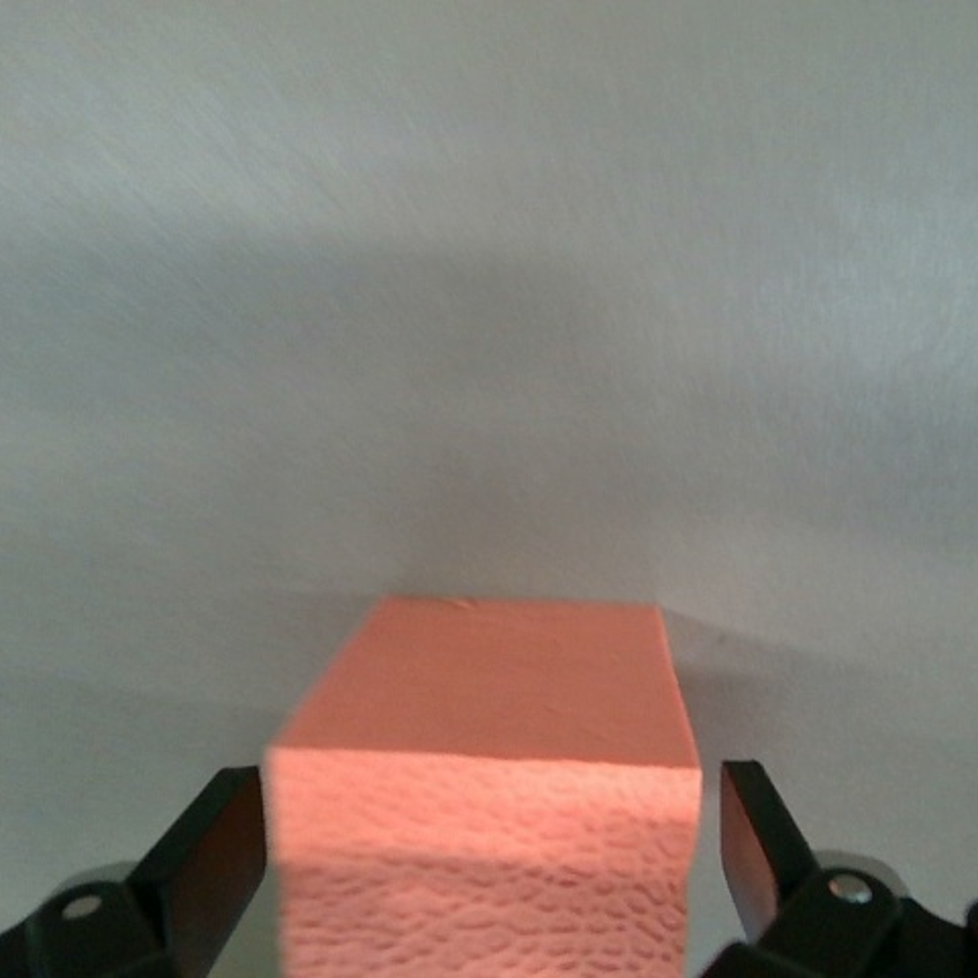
From this vantage point, how far off is the pink block? Measure in inches.
Answer: 4.1 in
